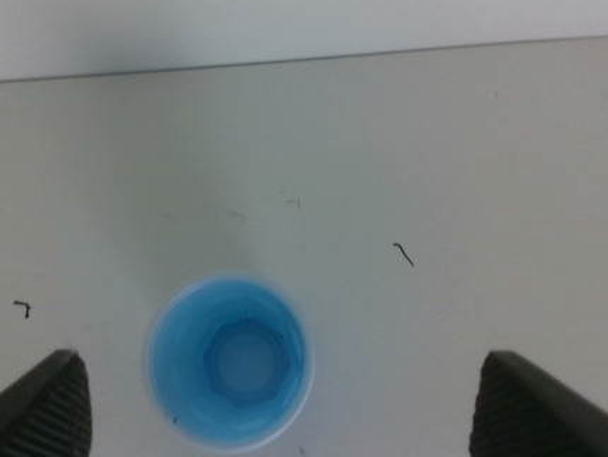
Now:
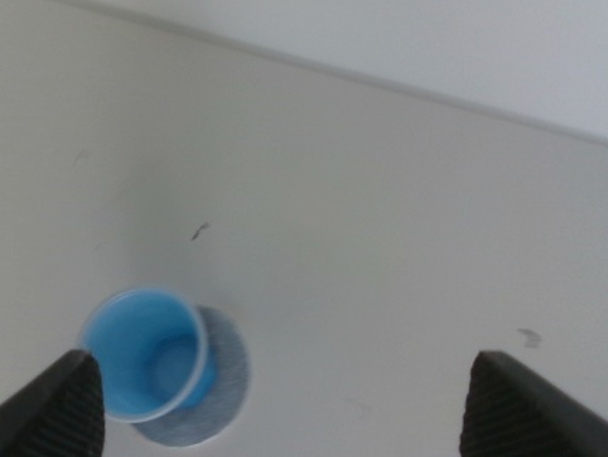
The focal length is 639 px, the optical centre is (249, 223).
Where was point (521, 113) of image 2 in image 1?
out of view
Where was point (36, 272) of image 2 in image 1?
out of view
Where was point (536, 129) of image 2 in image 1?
[5, 95]
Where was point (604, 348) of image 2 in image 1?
[111, 301]
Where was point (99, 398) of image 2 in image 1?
on the gripper
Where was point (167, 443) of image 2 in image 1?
out of view
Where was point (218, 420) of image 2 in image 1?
out of view
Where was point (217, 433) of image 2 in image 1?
out of view
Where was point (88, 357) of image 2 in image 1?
on the gripper
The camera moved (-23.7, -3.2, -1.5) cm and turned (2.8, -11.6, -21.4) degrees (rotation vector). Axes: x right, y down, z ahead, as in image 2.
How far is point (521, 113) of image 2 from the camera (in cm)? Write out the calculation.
Same point in image 1: out of view, so can't triangulate
Estimated depth ~ 45.5 cm
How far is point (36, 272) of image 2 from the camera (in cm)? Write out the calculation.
Same point in image 1: out of view, so can't triangulate
Estimated depth ~ 44.8 cm
